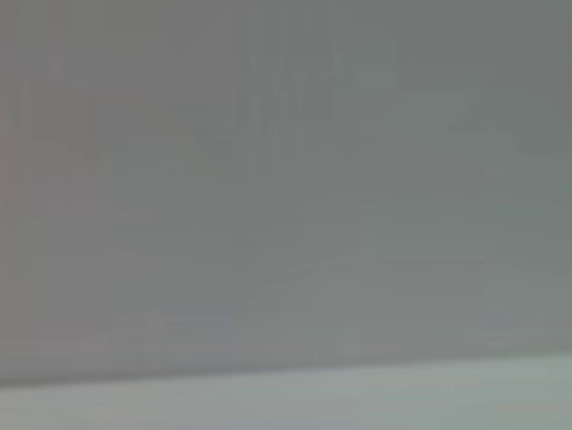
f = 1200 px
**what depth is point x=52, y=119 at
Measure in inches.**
15.0 inches

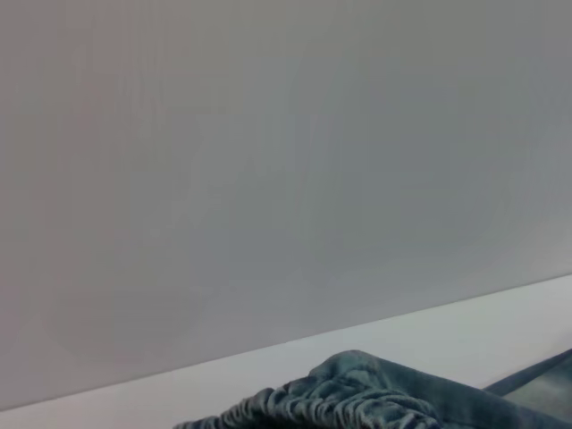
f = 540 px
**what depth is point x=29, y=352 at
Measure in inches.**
15.4 inches

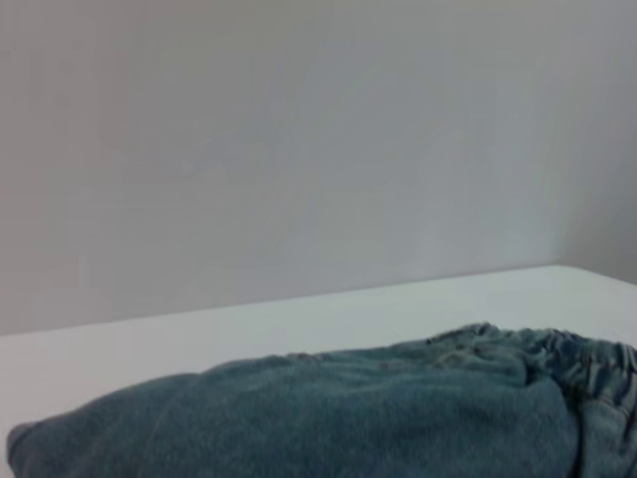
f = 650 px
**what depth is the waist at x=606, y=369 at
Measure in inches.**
10.7 inches

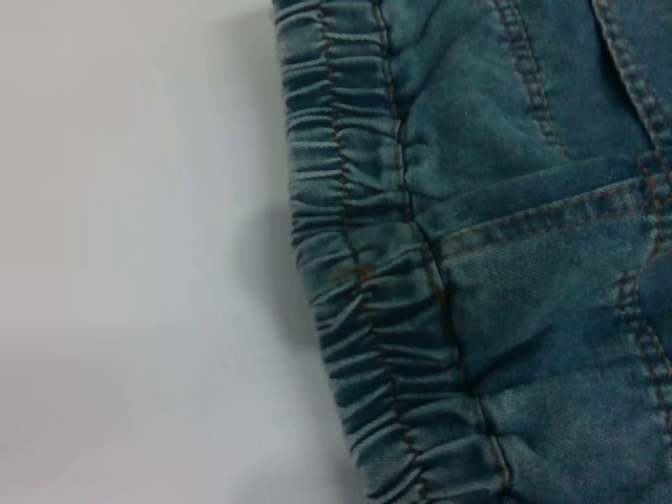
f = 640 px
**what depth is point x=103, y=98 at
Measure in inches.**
10.3 inches

